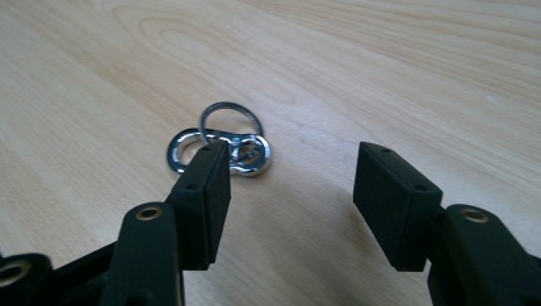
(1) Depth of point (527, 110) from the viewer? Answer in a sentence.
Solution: It's roughly 12.0 cm from the lens.
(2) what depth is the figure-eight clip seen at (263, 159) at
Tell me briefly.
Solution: About 12.4 cm.
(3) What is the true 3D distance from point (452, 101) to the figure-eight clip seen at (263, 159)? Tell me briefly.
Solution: Somewhere around 8.9 cm.
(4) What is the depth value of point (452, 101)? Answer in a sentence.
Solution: I'd estimate 12.8 cm.
